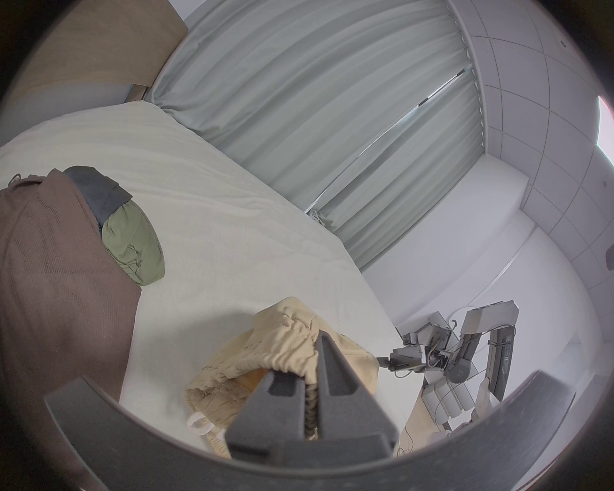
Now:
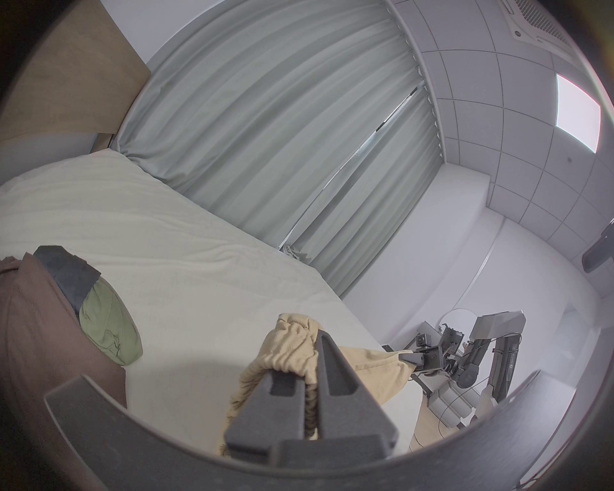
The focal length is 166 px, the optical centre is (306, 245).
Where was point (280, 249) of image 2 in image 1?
[307, 213]
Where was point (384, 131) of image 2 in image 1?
[427, 107]
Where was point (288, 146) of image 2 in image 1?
[327, 108]
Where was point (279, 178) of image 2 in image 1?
[314, 139]
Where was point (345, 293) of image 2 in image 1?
[365, 268]
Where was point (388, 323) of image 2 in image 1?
[401, 305]
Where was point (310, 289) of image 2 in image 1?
[332, 254]
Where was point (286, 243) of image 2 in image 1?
[314, 208]
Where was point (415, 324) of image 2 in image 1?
[427, 313]
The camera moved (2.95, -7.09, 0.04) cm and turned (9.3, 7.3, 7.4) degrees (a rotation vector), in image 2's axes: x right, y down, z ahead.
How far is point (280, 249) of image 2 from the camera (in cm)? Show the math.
Same point in image 1: (307, 213)
Lens distortion: small
With the camera's turn undone = (307, 213) rotated by (-9.3, -7.3, -7.4) degrees = (284, 242)
Disparity in y = 242 - 249 = -7 px, too small to triangulate
Depth by eye ≈ 147.8 cm
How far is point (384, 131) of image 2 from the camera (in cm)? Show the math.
Same point in image 1: (427, 107)
Lens distortion: too large to triangulate
Depth by eye ≈ 131.2 cm
